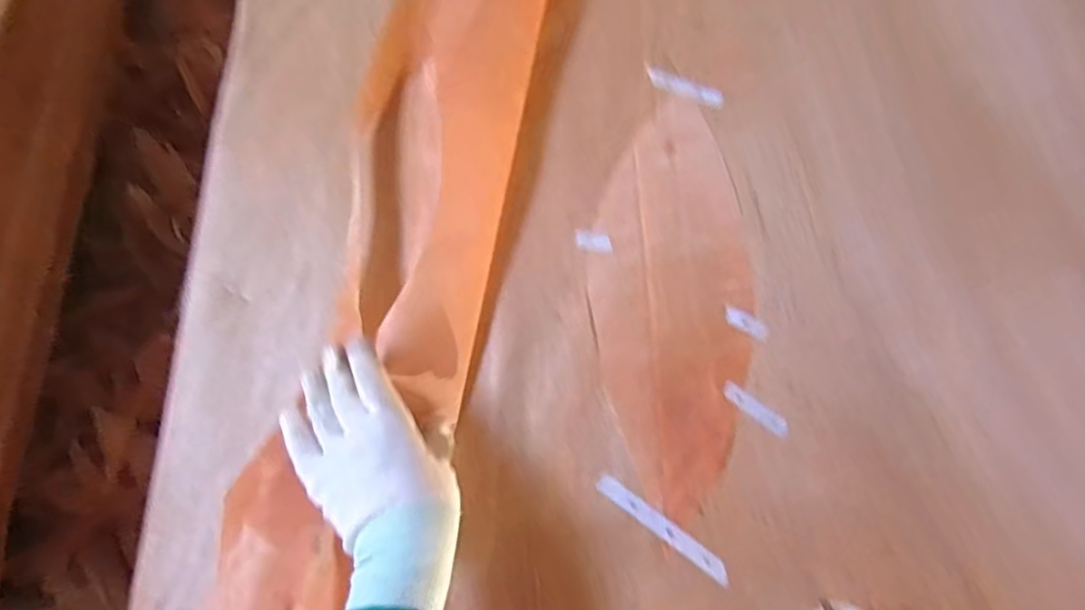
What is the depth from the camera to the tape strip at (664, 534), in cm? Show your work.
Edge pixels: (599, 478), (728, 578)
Real size across the line of sight ≈ 12.0 cm
Apparent size = √((728 - 599)² + (578 - 478)²) = 163 px
Focal length ≈ 630 px
Depth = focal length × real size / apparent size = 630 × 12.0 / 163 = 46.4 cm
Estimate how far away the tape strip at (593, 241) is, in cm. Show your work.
Edge pixels: (574, 239), (611, 244)
Real size across the line of sight ≈ 3.2 cm
Apparent size = √((611 - 574)² + (244 - 239)²) = 37 px
Depth = focal length × real size / apparent size = 630 × 3.2 / 37 = 54.5 cm
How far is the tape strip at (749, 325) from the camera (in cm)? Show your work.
Edge pixels: (725, 310), (768, 334)
Real size across the line of sight ≈ 4.1 cm
Apparent size = √((768 - 725)² + (334 - 310)²) = 49 px
Depth = focal length × real size / apparent size = 630 × 4.1 / 49 = 52.7 cm
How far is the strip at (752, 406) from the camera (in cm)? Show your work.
Edge pixels: (724, 387), (788, 433)
Real size across the line of sight ≈ 6.2 cm
Apparent size = √((788 - 724)² + (433 - 387)²) = 79 px
Depth = focal length × real size / apparent size = 630 × 6.2 / 79 = 49.4 cm
